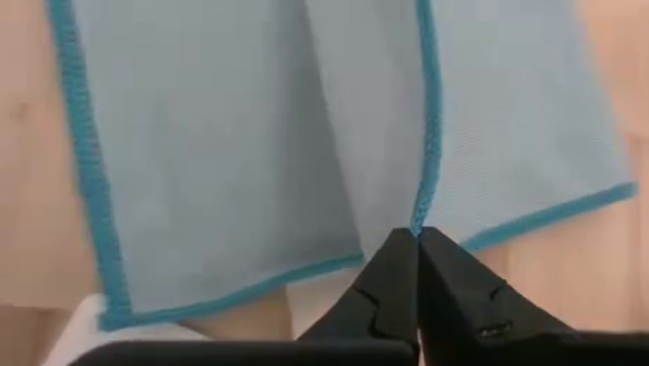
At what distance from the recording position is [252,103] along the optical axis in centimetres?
15.5

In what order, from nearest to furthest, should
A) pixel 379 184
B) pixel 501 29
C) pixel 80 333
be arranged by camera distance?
1. pixel 80 333
2. pixel 379 184
3. pixel 501 29

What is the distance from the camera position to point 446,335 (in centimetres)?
7.5

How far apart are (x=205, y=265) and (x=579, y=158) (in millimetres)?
165

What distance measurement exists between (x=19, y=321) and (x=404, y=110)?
135 millimetres

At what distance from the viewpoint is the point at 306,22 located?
165 millimetres

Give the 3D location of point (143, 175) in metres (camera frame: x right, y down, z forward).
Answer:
(-0.053, -0.002, 0.142)

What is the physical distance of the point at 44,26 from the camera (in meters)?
0.138

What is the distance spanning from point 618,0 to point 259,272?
232mm

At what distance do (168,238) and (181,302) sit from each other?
1.9 cm

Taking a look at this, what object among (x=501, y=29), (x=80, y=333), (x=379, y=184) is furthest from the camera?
(x=501, y=29)

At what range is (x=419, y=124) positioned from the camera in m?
0.174

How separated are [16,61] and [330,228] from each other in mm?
104

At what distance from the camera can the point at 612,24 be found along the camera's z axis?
0.225 meters

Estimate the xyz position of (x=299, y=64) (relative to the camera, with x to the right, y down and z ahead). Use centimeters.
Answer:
(-0.8, -4.2, 16.2)

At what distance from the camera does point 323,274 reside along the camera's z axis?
156 mm

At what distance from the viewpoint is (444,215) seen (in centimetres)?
17.4

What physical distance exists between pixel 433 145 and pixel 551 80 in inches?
2.91

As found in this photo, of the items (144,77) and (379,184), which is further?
(379,184)

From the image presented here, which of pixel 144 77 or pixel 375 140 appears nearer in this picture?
pixel 144 77

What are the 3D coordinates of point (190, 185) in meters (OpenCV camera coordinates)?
(-0.041, 0.001, 0.146)

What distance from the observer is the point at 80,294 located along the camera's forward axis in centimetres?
13.3

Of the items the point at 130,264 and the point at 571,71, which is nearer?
the point at 130,264
